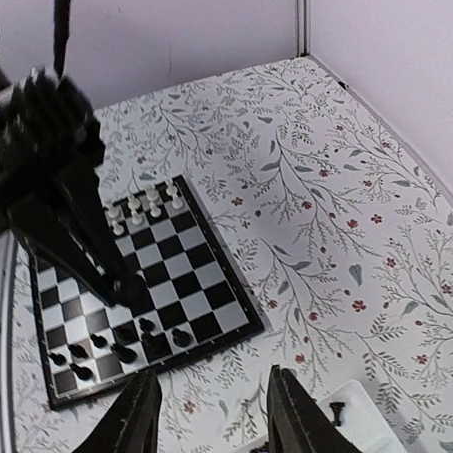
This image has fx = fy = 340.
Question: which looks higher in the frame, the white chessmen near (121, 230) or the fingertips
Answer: the white chessmen near (121, 230)

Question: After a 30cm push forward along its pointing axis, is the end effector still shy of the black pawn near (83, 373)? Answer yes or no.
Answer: no

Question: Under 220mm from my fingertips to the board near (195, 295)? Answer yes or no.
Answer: no

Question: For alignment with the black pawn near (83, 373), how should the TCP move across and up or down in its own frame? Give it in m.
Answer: left 0.147m, down 0.239m

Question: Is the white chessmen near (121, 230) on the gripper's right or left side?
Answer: left

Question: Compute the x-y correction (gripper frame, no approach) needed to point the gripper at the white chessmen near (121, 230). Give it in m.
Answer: left 0.125m, down 0.147m

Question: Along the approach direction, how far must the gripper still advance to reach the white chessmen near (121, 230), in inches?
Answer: about 14.6in

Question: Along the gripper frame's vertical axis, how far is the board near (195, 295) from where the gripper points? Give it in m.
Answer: down 0.183m

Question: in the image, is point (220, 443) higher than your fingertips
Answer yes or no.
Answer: no

